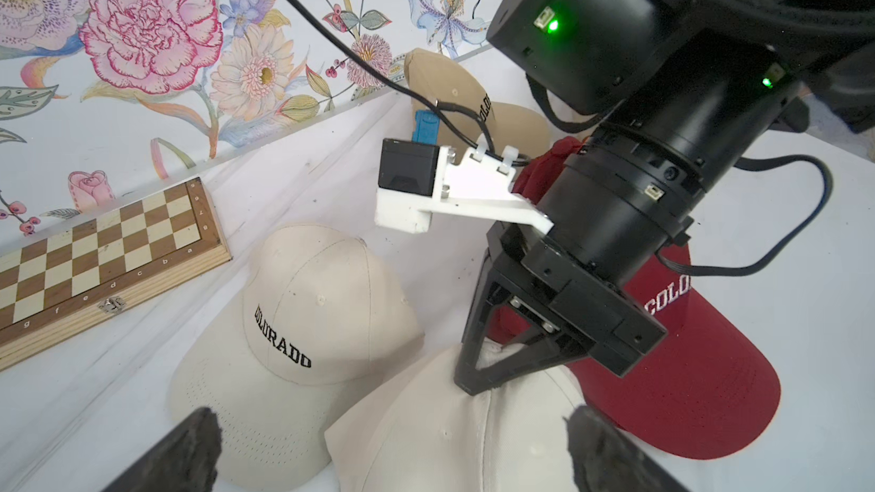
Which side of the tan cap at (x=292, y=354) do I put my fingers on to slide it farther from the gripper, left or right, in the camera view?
Right

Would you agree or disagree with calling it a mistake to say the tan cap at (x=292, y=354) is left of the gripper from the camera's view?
Disagree

